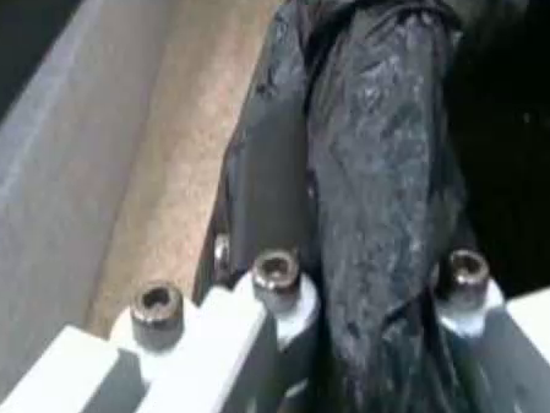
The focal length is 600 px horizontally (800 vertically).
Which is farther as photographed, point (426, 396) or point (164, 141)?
point (164, 141)

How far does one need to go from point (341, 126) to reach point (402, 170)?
1.3 cm

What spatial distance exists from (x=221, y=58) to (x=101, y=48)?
21.0 centimetres

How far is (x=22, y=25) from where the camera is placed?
520 millimetres

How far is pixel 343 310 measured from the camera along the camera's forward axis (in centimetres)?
9.5

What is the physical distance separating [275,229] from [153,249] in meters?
0.558

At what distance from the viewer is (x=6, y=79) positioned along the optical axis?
20.14 inches

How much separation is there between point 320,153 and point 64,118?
1.659ft

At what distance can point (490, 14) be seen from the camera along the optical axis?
0.405ft

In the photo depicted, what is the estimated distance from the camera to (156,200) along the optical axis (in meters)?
0.692

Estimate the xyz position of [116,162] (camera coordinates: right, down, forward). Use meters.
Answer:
(-0.180, -0.039, 0.674)

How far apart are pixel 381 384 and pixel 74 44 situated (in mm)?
558

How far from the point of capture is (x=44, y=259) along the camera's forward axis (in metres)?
0.538

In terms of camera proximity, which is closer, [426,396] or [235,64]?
[426,396]

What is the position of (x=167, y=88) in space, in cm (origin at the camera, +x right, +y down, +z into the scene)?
(-14.6, -12.0, 79.7)

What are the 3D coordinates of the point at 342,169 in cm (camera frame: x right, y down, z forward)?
(1.2, -0.5, 10.4)

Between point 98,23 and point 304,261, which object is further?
point 98,23

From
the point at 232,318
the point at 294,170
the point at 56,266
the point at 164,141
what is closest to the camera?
the point at 232,318

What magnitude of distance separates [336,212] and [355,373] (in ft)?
0.069

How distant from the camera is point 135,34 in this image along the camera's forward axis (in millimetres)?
727

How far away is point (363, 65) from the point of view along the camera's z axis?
4.31 inches

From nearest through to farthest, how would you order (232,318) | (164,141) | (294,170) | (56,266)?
(232,318) < (294,170) < (56,266) < (164,141)

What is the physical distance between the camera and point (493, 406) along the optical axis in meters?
0.092
